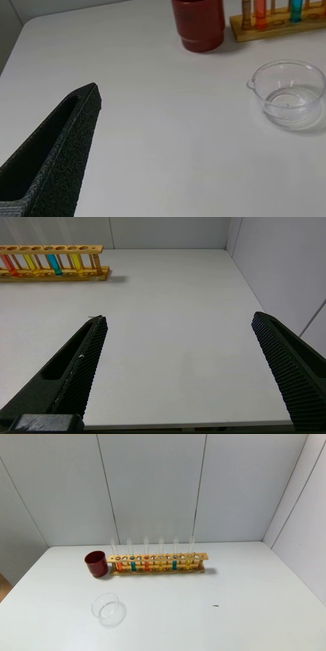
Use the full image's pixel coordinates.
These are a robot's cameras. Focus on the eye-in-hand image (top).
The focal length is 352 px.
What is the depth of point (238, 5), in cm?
63.9
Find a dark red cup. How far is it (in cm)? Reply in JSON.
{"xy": [198, 13], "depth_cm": 50.7}
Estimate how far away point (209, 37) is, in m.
0.538
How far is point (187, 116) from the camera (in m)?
0.453
